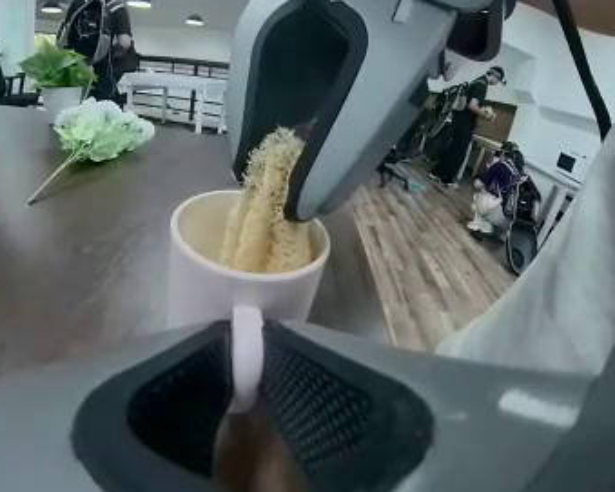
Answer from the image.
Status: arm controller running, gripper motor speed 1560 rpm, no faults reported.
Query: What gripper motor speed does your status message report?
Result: 1560 rpm
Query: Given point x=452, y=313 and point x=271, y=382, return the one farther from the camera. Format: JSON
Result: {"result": "point x=452, y=313"}
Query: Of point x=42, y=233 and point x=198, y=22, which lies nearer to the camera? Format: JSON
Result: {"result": "point x=42, y=233"}
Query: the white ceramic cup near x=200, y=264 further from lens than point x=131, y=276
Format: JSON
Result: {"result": false}
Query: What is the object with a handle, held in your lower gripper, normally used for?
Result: Holding drinks
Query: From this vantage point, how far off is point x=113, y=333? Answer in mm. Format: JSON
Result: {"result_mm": 152}
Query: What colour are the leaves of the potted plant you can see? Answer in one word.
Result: Green
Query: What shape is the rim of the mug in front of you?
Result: Round
